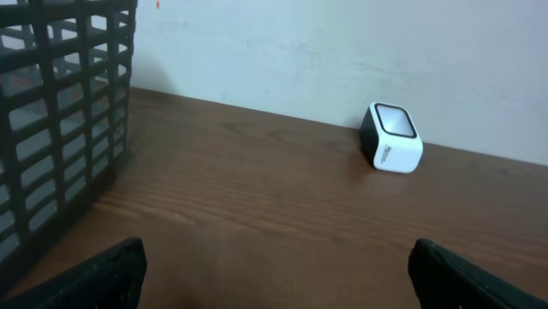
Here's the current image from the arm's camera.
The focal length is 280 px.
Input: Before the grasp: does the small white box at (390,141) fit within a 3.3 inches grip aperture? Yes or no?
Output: no
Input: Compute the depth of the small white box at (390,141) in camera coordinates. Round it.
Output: 48 centimetres.
